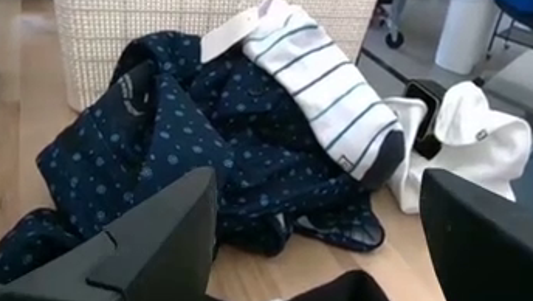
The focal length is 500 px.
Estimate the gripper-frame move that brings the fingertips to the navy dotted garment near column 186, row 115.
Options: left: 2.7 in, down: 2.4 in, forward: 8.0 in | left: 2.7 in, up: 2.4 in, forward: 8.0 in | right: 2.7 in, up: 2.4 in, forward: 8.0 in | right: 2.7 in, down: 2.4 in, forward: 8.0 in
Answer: left: 2.7 in, down: 2.4 in, forward: 8.0 in
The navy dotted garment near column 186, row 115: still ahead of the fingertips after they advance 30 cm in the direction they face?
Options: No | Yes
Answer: No
